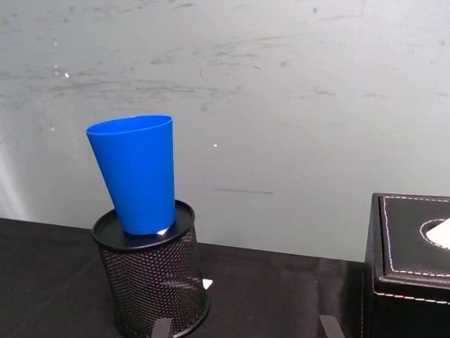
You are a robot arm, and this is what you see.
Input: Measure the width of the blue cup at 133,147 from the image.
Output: 5.1cm.
